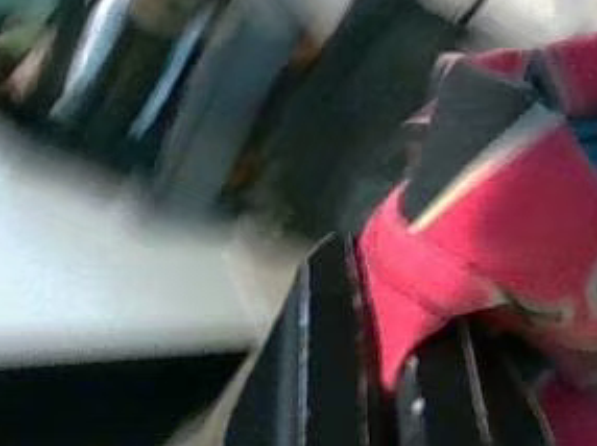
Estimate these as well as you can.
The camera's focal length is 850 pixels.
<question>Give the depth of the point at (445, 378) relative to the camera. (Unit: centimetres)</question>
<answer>7.7 centimetres.</answer>
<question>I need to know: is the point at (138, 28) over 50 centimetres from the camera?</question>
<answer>Yes.</answer>
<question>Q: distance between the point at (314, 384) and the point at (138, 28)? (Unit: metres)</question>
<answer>0.858 metres.</answer>
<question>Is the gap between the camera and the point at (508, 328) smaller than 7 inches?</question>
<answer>Yes.</answer>
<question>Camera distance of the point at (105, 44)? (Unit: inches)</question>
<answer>35.6 inches.</answer>
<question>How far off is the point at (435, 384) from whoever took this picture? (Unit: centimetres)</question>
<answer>7.6 centimetres.</answer>
